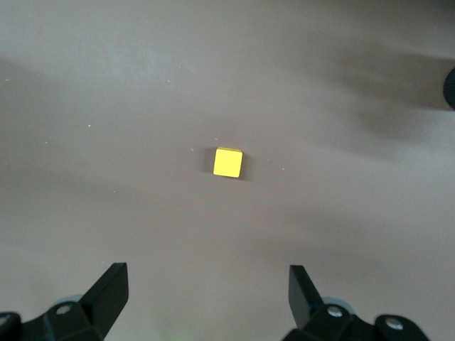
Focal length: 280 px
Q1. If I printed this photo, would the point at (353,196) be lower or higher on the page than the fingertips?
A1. higher

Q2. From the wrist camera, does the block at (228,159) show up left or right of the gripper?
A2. right

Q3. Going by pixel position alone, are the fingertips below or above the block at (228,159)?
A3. below

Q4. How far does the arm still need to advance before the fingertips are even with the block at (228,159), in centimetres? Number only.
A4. 36.4

